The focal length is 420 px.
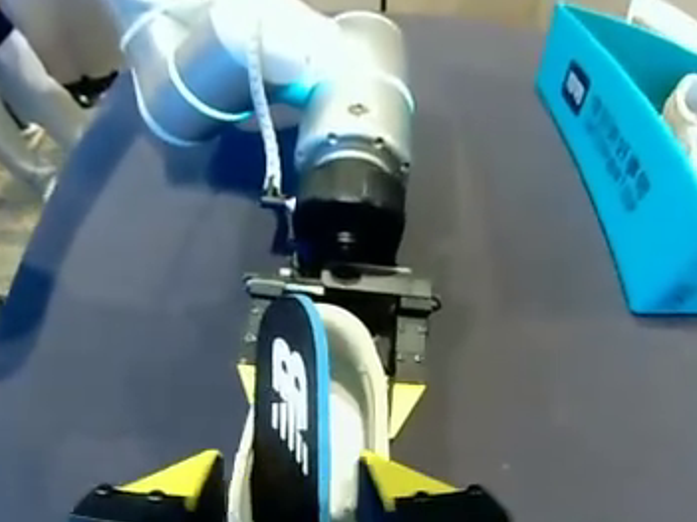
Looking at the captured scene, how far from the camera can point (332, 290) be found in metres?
0.27

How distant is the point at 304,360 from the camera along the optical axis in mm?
169

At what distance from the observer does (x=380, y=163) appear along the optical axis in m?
0.25

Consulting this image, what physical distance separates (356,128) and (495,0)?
152.0cm

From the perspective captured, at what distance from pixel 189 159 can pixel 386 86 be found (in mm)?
242

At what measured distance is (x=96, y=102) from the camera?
1.85 m

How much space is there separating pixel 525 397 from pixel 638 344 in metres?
0.14

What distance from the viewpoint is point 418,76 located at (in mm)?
533

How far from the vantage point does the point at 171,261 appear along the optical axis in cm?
36.4

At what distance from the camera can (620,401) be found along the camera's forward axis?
0.29 meters

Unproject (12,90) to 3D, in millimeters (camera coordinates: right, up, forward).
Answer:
(-1158, 661, 1045)

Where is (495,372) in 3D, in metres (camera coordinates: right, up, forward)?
(0.118, -0.084, 0.307)

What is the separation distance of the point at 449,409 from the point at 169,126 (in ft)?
1.12

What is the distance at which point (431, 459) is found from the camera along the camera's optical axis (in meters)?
0.27

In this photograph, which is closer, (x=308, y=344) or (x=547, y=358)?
(x=308, y=344)

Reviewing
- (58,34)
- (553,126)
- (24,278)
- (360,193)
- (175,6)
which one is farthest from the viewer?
(58,34)

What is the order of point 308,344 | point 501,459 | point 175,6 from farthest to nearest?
point 175,6 > point 501,459 > point 308,344

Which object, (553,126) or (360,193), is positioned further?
(553,126)

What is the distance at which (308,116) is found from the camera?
0.33m

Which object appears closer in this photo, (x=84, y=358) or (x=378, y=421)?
(x=378, y=421)

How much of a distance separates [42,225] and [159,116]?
21.4 cm

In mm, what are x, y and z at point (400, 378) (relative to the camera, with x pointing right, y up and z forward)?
(34, -73, 257)

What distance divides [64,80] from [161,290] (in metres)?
2.33
